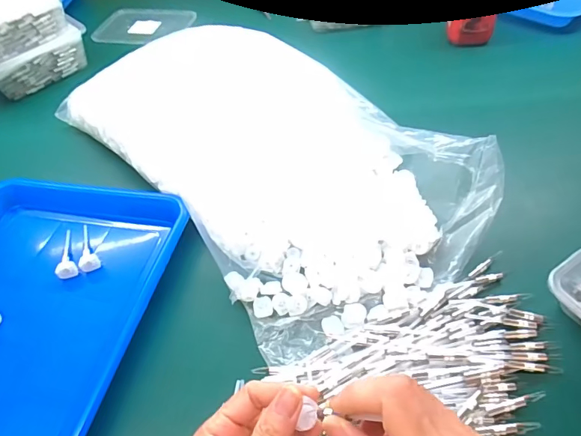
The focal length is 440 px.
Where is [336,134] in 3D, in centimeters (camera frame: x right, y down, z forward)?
(5.5, -10.0, 52.0)

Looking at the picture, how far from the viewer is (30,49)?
0.65m

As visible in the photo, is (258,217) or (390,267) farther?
(258,217)

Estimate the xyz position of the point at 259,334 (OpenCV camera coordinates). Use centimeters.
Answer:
(-2.7, 10.1, 37.7)

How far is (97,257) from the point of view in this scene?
0.45 metres

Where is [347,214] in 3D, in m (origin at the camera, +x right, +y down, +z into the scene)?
(0.060, -0.004, 0.458)

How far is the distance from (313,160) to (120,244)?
0.23 metres

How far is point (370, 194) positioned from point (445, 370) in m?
0.20

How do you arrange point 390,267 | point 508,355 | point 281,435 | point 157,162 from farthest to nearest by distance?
point 157,162 → point 390,267 → point 508,355 → point 281,435

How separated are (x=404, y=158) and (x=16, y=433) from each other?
1.447 ft

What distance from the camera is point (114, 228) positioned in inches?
18.88

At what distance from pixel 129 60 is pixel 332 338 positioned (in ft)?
1.44

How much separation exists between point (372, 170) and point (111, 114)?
31.6 cm

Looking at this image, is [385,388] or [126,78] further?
[126,78]

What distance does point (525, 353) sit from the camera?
0.34 metres

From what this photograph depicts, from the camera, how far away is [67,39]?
0.68 m

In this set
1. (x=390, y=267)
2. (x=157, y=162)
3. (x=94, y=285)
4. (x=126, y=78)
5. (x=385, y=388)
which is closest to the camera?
(x=385, y=388)

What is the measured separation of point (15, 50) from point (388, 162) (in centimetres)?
56.1

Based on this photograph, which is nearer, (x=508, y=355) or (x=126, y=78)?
(x=508, y=355)

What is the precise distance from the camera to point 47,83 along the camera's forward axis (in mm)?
695

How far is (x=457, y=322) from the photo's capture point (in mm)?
359

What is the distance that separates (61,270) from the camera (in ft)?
1.42

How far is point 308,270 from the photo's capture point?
1.309 feet
